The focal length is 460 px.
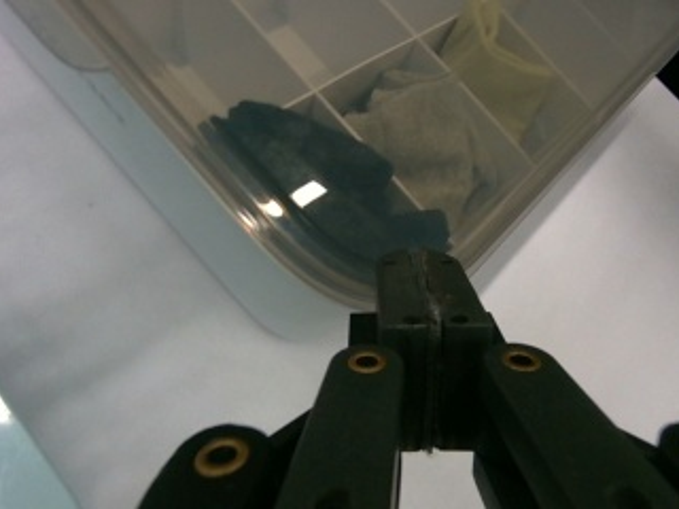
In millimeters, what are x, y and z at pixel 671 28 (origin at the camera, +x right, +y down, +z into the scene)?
(182, -124, 237)

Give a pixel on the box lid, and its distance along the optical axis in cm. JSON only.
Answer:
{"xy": [279, 202], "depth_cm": 11.9}

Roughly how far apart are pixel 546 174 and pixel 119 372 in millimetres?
163

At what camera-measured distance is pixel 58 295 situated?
0.170 metres

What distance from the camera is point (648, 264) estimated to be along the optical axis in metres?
0.269

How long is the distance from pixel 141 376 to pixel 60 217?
0.221 ft

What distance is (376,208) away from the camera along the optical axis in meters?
0.151

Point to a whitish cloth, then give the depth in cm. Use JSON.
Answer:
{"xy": [427, 138], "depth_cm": 17.5}

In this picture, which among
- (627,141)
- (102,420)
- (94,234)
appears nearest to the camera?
(102,420)

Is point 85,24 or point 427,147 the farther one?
point 427,147

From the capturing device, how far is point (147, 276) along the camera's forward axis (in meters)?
0.181

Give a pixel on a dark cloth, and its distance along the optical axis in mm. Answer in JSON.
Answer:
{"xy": [319, 160], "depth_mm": 144}

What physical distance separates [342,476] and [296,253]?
0.071m

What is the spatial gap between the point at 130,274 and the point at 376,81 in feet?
0.398

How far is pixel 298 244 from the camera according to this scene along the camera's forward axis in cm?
11.7

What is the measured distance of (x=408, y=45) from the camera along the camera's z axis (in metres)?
0.189

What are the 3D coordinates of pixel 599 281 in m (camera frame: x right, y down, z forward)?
(0.149, 0.015, 0.251)

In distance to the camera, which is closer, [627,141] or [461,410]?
[461,410]

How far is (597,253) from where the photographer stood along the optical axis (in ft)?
0.850

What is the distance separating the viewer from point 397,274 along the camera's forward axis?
96mm

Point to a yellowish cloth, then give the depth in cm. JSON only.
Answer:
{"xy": [506, 56], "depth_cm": 19.7}
